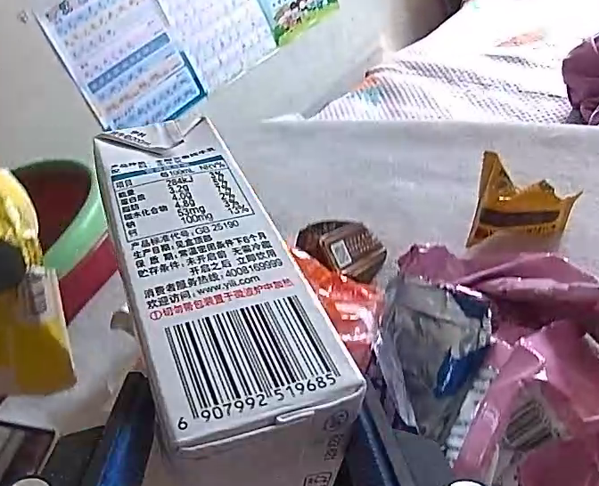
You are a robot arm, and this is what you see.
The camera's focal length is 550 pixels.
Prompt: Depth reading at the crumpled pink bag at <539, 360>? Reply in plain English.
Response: It's roughly 17.1 cm from the lens.

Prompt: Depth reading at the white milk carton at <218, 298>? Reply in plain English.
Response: It's roughly 11.3 cm from the lens.

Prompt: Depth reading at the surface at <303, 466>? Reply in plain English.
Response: It's roughly 10.5 cm from the lens.

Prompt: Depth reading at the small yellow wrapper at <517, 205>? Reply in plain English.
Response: It's roughly 27.4 cm from the lens.

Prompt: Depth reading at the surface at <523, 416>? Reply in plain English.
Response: It's roughly 16.6 cm from the lens.

